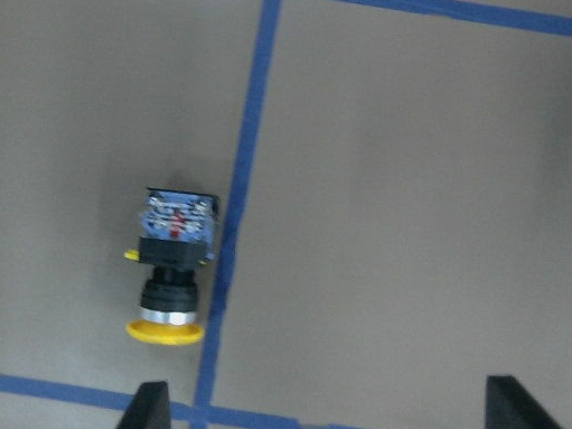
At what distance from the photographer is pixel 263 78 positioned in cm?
28.8

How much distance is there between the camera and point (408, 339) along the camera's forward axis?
298mm

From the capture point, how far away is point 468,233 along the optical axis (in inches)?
11.54

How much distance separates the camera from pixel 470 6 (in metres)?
0.285

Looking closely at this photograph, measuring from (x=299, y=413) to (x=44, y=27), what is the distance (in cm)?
26.0

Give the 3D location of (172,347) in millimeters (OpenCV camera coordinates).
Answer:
(-64, 76, 299)

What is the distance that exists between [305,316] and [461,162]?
0.404ft

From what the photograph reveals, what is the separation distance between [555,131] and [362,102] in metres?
0.109

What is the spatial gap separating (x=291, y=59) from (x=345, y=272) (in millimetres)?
123

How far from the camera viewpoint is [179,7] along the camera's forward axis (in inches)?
11.22

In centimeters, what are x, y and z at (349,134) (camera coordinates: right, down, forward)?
(3.6, -4.4, 28.9)

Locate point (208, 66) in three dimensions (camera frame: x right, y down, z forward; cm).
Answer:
(-4.3, -8.2, 28.7)

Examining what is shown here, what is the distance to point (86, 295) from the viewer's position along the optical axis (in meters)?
0.297

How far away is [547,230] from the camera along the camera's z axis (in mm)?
293

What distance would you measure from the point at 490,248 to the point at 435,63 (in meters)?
0.108

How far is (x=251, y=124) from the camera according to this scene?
11.39 inches

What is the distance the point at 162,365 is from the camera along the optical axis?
0.983 ft

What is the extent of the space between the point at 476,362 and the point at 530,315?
0.133 feet
